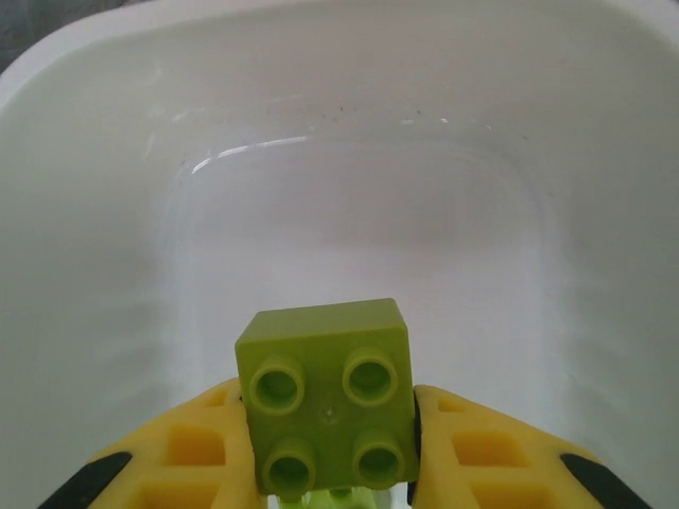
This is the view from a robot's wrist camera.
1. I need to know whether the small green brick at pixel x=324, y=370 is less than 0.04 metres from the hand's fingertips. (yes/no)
yes
